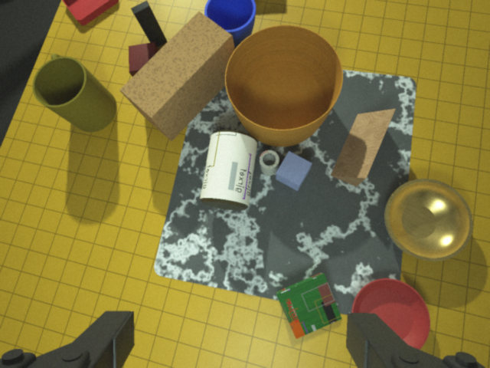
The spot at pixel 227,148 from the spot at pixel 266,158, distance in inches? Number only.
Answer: 3
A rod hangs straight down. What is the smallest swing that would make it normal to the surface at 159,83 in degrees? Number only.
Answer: 0
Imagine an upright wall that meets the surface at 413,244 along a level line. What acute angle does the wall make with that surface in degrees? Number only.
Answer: 59
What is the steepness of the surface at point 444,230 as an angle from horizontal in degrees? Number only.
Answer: 30
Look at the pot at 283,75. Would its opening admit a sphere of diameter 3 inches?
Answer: yes
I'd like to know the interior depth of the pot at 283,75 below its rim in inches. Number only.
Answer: 4
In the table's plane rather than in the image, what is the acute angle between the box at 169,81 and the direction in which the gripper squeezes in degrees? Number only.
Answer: 48
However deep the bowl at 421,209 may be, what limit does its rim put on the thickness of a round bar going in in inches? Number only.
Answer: 4
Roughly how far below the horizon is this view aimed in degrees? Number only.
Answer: 76
